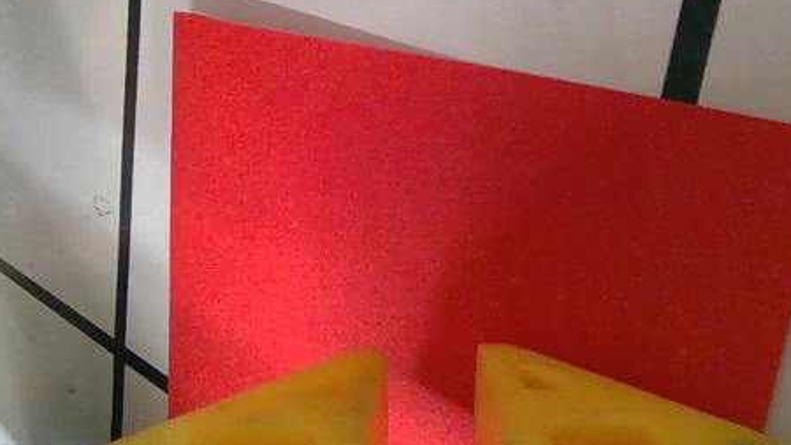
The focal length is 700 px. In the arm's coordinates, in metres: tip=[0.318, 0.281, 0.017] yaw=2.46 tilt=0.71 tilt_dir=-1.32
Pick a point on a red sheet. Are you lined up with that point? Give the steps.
Red sheet: at (422, 208)
Where the gripper would land, going straight down: (447, 372)
Offset right in the image ≈ -0.003 m
Offset up in the image ≈ 0.024 m
Image right, in the arm's axes = (cos(yaw), sin(yaw)) = (cos(2.46), sin(2.46)) = (-0.777, 0.630)
Image up, in the arm's axes = (-sin(yaw), cos(yaw)) = (-0.630, -0.777)
Move = offset right · image right + offset up · image up = -0.003 · (-0.777, 0.630) + 0.024 · (-0.630, -0.777) = (-0.013, -0.021) m
New position = tip + move = (0.318, 0.281) + (-0.013, -0.021) = (0.305, 0.260) m
Distance to move = √((-0.013)² + (-0.021)²) = 0.025 m
Lined up (within 0.02 m)? 0.025 ≥ 0.02, so no
